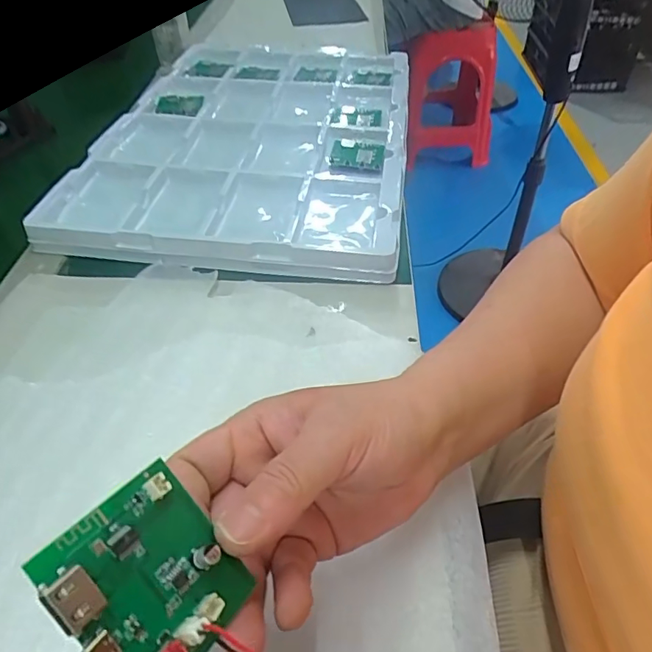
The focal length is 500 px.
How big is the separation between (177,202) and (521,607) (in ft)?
1.366

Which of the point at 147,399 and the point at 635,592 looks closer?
the point at 635,592

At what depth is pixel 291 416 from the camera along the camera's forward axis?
0.217 m

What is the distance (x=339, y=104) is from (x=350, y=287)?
1.059ft

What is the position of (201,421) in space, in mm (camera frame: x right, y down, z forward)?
(-80, 61, 321)

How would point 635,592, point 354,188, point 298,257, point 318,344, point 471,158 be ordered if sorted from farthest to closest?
point 471,158, point 354,188, point 298,257, point 318,344, point 635,592

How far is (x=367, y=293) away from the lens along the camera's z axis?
0.409 metres

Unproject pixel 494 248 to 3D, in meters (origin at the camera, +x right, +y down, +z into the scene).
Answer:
(0.507, -0.234, 1.504)

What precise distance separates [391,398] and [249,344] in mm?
162

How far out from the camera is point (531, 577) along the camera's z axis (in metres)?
0.294

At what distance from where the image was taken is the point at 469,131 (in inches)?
83.71

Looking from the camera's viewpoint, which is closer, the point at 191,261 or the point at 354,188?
the point at 191,261

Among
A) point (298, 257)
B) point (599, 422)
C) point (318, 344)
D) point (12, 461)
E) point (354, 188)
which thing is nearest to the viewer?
point (599, 422)

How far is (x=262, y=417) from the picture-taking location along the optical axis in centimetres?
21.9

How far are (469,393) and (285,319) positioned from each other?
16.5 centimetres

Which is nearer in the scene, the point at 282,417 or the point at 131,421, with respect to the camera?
the point at 282,417

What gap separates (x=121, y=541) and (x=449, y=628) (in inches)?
6.66

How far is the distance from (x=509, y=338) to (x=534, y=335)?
0.60 inches

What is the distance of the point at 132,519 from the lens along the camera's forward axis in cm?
15.7

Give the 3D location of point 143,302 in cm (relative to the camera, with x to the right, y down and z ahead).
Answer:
(-14.2, -1.9, 38.9)

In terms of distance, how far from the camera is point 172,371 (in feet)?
1.120

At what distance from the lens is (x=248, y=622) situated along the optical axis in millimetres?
164

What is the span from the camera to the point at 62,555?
5.48 inches
